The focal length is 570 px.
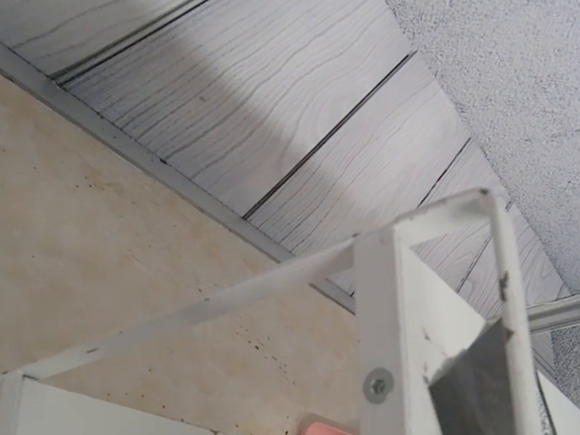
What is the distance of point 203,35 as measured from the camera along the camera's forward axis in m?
0.45

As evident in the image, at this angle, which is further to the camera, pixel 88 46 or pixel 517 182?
pixel 517 182

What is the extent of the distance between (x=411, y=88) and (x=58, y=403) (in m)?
0.39

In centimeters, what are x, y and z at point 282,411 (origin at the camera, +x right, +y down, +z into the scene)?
(-0.7, 20.4, 60.5)

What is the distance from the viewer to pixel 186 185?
0.59 m

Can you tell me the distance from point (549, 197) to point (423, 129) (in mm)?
194

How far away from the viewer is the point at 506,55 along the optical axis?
499 millimetres

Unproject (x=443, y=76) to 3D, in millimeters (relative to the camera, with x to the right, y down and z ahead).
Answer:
(131, -105, 517)

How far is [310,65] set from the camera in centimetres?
48.9

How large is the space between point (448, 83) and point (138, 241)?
0.30 m

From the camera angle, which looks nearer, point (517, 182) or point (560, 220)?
point (517, 182)

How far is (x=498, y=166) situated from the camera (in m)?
0.61

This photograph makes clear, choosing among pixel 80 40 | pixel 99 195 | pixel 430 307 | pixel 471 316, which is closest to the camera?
pixel 430 307

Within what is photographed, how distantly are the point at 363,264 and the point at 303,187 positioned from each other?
1.589ft

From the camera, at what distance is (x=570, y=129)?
1.851ft

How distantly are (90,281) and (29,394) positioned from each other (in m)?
0.24

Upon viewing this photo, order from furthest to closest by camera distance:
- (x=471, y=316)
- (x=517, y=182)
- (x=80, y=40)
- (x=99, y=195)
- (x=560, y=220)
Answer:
(x=560, y=220) > (x=517, y=182) > (x=99, y=195) > (x=80, y=40) > (x=471, y=316)

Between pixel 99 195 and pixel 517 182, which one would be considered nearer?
pixel 99 195

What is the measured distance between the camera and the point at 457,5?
46.0 centimetres

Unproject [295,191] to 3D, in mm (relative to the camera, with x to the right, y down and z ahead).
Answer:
(7, -20, 622)

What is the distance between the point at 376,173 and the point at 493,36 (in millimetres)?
171

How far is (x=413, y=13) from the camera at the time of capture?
46.5cm

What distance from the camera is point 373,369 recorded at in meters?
0.12
